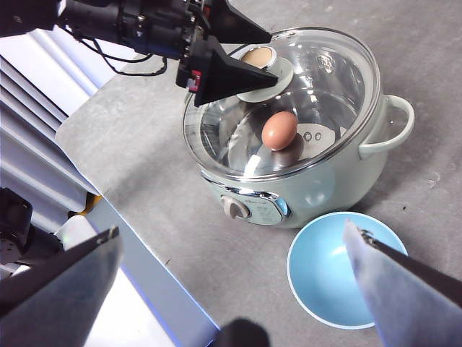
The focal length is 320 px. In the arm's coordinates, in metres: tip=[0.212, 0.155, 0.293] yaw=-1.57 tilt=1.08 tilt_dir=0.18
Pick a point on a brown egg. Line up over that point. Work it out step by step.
Brown egg: pixel (279, 129)
Going straight down, the gripper lands: below the image
Offset right in the image ~ -0.002 m
Offset up in the image ~ 0.248 m
Image right, in the arm's axes = (cos(yaw), sin(yaw)) = (cos(-1.57), sin(-1.57)) = (0.001, -1.000)
Image up, in the arm's axes = (-sin(yaw), cos(yaw)) = (1.000, 0.001)
Move = offset right * image right + offset up * image up = -0.002 * (0.001, -1.000) + 0.248 * (1.000, 0.001) = (0.248, 0.002) m
Target = tip + move = (0.212, 0.155) + (0.248, 0.002) = (0.460, 0.157) m
Length of the move = sqrt(0.248**2 + 0.002**2) = 0.248 m
Lined up before moving (within 0.02 m)? 0.248 >= 0.02, so no
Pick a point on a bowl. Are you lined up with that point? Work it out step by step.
Bowl: pixel (325, 287)
Going straight down, the gripper lands: below the image
Offset right in the image ~ 0.017 m
Offset up in the image ~ 0.069 m
Image right, in the arm's axes = (cos(yaw), sin(yaw)) = (cos(-1.57), sin(-1.57)) = (0.001, -1.000)
Image up, in the arm's axes = (-sin(yaw), cos(yaw)) = (1.000, 0.001)
Move = offset right * image right + offset up * image up = 0.017 * (0.001, -1.000) + 0.069 * (1.000, 0.001) = (0.069, -0.017) m
Target = tip + move = (0.212, 0.155) + (0.069, -0.017) = (0.281, 0.138) m
Length of the move = sqrt(0.069**2 + (-0.017)**2) = 0.071 m
Lined up (within 0.02 m)? 0.071 >= 0.02, so no
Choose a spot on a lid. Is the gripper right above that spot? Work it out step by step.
Lid: pixel (330, 92)
Going straight down, the gripper lands: below the image
Offset right in the image ~ 0.072 m
Offset up in the image ~ 0.303 m
Image right, in the arm's axes = (cos(yaw), sin(yaw)) = (cos(-1.57), sin(-1.57)) = (0.001, -1.000)
Image up, in the arm's axes = (-sin(yaw), cos(yaw)) = (1.000, 0.001)
Move = offset right * image right + offset up * image up = 0.072 * (0.001, -1.000) + 0.303 * (1.000, 0.001) = (0.303, -0.072) m
Target = tip + move = (0.212, 0.155) + (0.303, -0.072) = (0.515, 0.083) m
Length of the move = sqrt(0.303**2 + (-0.072)**2) = 0.311 m
Lined up (within 0.02 m)? 0.311 >= 0.02, so no
